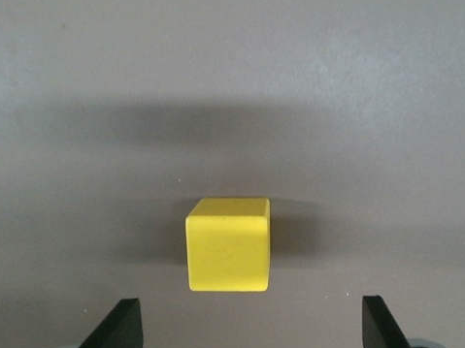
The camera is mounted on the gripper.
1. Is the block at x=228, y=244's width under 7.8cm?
Yes.
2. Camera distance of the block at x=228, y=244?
That's 9.4in.
